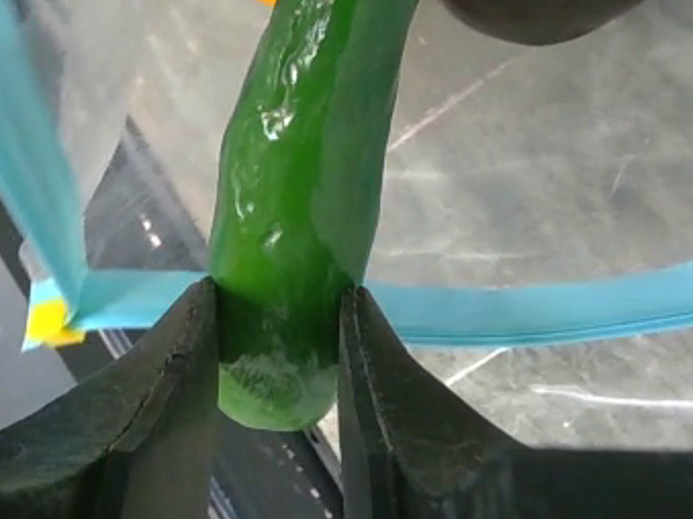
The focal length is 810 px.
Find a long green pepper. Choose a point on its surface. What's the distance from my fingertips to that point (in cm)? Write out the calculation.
Where the fingertips would meet: pixel (279, 301), depth: about 14.9 cm
Long green pepper: pixel (303, 150), depth: about 12.7 cm
Forward = object depth - fingertip depth = 12.7 - 14.9 = -2.2 cm
Right of the fingertips: about 0.5 cm
Down from the fingertips: about -2.7 cm
Total distance = sqrt(forward^2 + right^2 + down^2) = sqrt((-2.2)^2 + 0.5^2 + (-2.7)^2) = 3.5 cm
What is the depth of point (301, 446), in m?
0.355
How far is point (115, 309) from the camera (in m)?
0.163
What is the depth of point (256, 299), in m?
0.136
